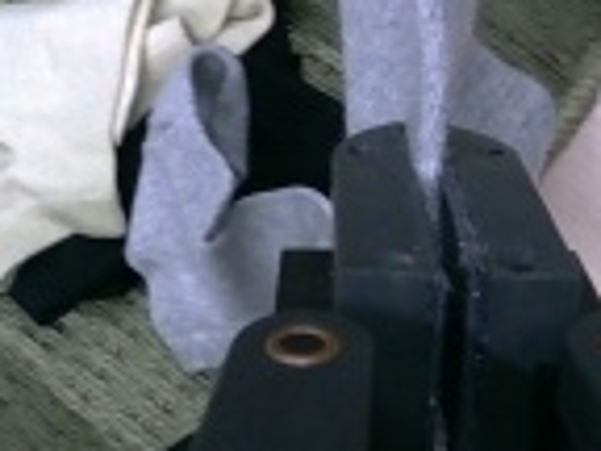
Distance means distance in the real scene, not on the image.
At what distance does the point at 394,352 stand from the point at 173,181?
210mm

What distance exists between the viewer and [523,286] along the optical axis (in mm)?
78

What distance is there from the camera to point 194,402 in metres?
0.339

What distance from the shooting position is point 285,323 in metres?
0.077

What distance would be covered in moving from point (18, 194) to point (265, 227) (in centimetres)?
9.4

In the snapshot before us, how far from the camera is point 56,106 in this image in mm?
320

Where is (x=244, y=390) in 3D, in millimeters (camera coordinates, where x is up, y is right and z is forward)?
(-12, -4, 69)

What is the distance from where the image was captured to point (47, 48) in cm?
32.5

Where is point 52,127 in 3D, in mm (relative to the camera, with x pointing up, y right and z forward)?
(35, -87, 319)

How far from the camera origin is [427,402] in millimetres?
83

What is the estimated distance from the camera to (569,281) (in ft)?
0.256

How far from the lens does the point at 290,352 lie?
0.248ft

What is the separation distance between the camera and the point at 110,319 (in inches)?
13.70

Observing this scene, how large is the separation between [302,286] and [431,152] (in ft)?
0.074

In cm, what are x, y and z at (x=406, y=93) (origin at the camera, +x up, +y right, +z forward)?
(1.7, 1.4, 11.4)

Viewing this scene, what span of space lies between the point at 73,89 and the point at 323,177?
93 mm
